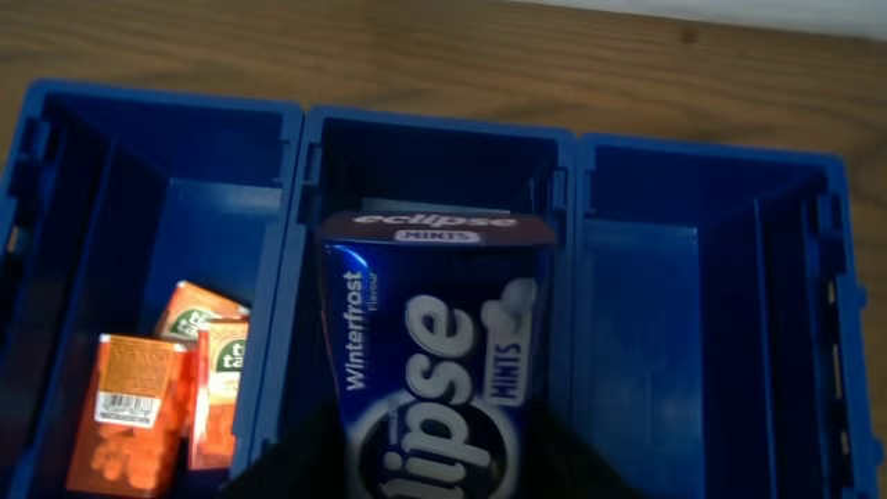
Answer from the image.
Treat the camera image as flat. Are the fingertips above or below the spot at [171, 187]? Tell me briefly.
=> The fingertips appear below the spot at [171, 187] in the camera image.
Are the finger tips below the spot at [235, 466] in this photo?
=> No.
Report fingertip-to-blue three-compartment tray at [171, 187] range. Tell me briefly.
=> Roughly 191 mm.
